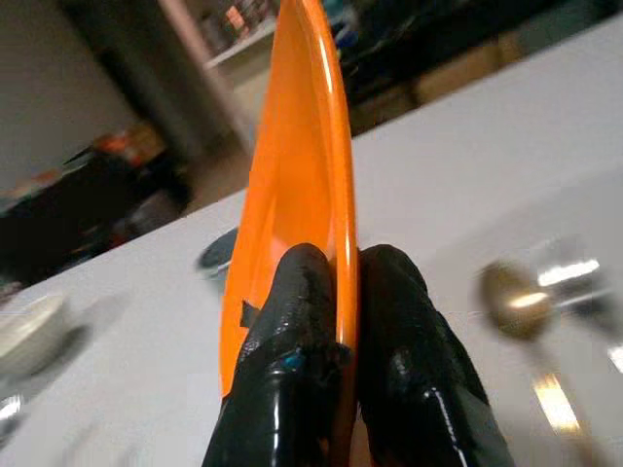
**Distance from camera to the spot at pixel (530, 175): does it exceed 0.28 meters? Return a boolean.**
True

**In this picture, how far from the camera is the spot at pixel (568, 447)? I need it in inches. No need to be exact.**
The camera is 7 inches from the spot at pixel (568, 447).

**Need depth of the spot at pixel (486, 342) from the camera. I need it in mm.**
It's 247 millimeters away.

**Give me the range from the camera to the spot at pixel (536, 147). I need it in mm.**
Around 411 millimeters.

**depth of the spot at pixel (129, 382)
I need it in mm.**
421 millimeters from the camera.

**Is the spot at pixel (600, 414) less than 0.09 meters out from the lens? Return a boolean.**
False

